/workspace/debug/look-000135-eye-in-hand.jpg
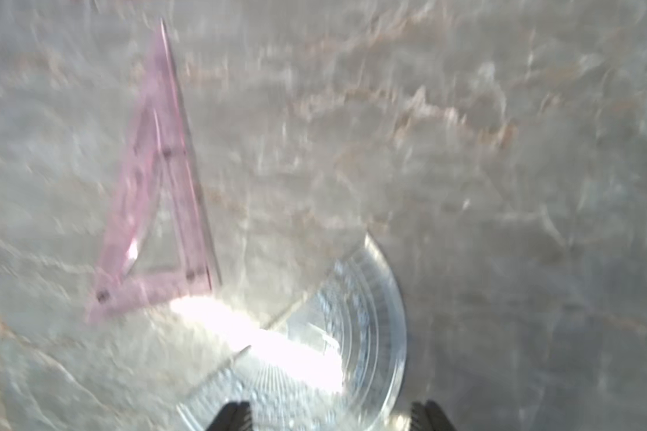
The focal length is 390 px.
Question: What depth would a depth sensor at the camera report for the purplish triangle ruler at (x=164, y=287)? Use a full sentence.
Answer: The estimated depth of the purplish triangle ruler at (x=164, y=287) from the camera is 16.7 centimeters.

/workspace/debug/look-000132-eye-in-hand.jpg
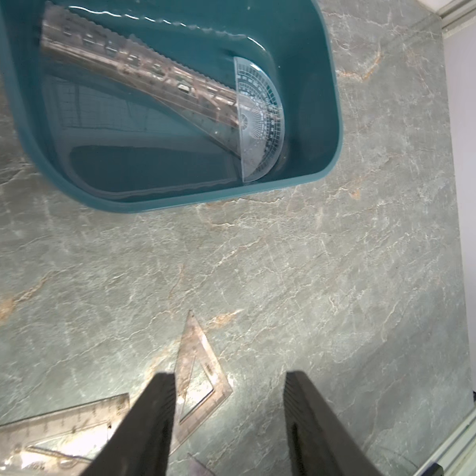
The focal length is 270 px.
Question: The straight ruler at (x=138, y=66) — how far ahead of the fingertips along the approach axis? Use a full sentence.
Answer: The straight ruler at (x=138, y=66) lies ahead of the gripper tips, along the gripper axis, by 17.8 centimeters.

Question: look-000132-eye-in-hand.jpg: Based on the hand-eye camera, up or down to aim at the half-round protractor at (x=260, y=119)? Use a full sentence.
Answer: To point straight at the half-round protractor at (x=260, y=119), the robot's hand shifts in its camera picture up.

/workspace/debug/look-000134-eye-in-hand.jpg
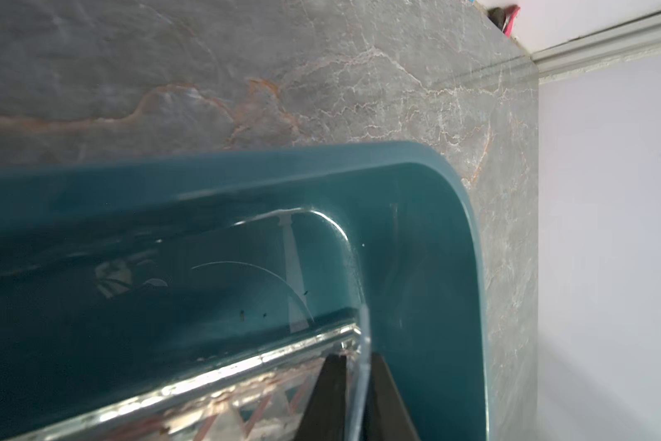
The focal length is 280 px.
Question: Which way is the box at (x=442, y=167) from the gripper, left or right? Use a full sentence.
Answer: The side of the gripper that the box at (x=442, y=167) is on is the right.

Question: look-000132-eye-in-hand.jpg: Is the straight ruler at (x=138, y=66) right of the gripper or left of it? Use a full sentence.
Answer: Relative to my fingers, the straight ruler at (x=138, y=66) is on my left.

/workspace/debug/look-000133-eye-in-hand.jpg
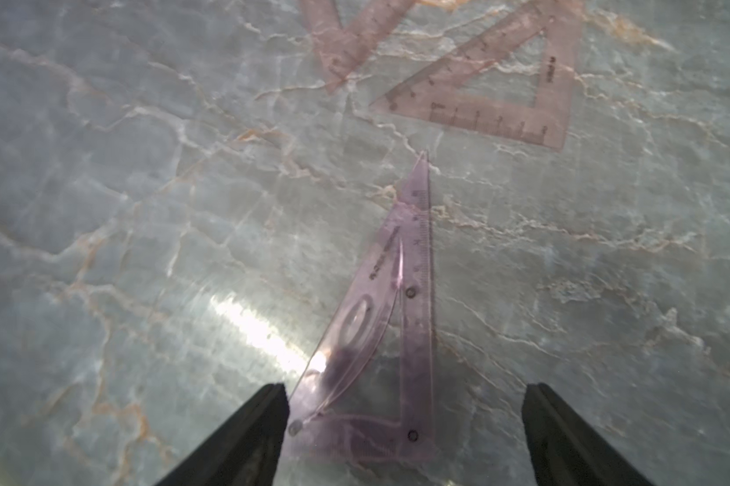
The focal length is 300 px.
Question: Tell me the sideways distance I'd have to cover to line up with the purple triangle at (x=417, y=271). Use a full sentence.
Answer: Measured left/right from the fingertips, the purple triangle at (x=417, y=271) sits 0.6 centimeters right.

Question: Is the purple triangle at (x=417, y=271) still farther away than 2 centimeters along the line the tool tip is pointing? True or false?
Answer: True

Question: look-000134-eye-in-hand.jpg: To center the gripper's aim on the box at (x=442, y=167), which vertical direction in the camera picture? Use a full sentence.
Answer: Per the wrist feed, pointing the jaws at the box at (x=442, y=167) needs a move up.

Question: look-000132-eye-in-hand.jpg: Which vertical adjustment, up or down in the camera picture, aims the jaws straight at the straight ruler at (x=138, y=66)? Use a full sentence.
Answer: For pointing at the straight ruler at (x=138, y=66), the required shift in the wrist image is up.

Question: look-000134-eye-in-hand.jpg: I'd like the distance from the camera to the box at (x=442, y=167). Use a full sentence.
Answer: Relative to the camera, the box at (x=442, y=167) sits at a depth of 8.7 centimeters.

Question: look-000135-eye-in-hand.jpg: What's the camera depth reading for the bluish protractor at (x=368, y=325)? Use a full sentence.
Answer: The depth of the bluish protractor at (x=368, y=325) is 14.8 centimeters.

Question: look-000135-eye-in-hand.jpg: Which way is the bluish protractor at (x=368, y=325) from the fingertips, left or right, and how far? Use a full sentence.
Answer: The arm's lateral step to align the jaws with the bluish protractor at (x=368, y=325) is 1.5 centimeters right.

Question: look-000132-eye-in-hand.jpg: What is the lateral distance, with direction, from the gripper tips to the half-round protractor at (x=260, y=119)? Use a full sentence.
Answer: Relative to the jaws, the side-to-side position of the half-round protractor at (x=260, y=119) is 3.6 centimeters right.

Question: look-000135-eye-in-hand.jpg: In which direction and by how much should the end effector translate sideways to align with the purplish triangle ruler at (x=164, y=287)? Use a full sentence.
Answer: Measured left/right from the fingertips, the purplish triangle ruler at (x=164, y=287) sits 7.0 centimeters left.

